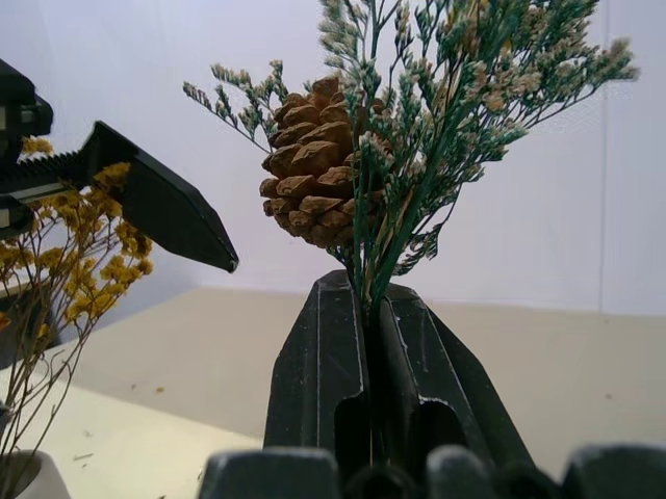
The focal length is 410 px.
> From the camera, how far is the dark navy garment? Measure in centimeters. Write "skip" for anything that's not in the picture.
skip
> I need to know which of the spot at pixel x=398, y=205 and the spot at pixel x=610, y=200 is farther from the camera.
Farther: the spot at pixel x=610, y=200
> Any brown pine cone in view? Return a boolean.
True
